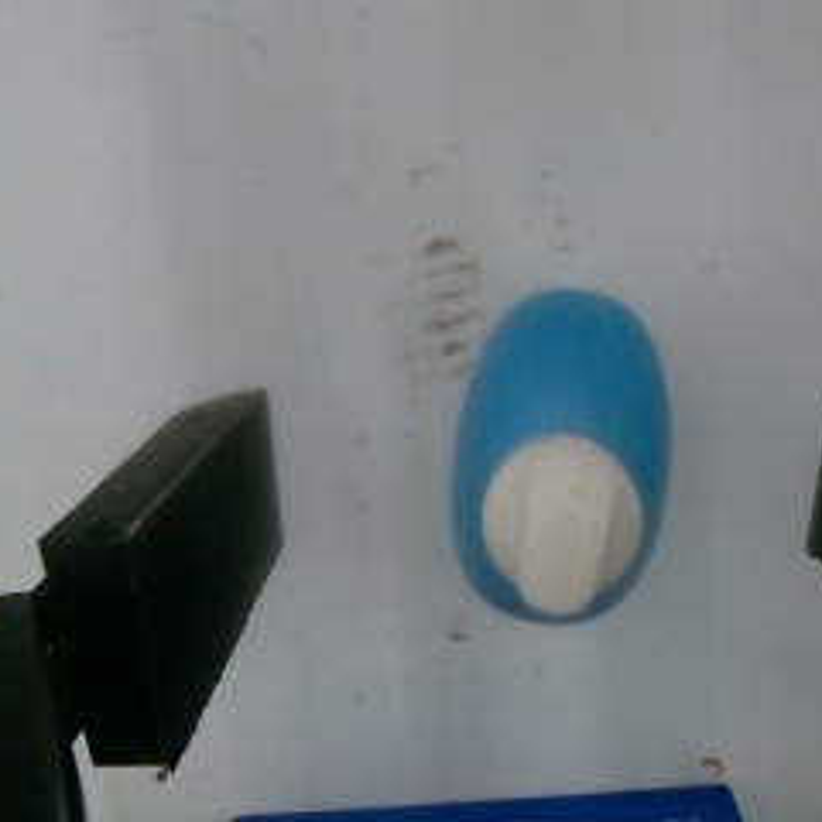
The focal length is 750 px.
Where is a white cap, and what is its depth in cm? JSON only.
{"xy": [563, 522], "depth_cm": 14.3}
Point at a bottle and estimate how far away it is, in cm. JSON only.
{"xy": [559, 446], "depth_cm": 15.3}
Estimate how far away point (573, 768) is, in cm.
35.5
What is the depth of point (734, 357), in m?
0.33
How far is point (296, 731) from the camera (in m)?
0.36
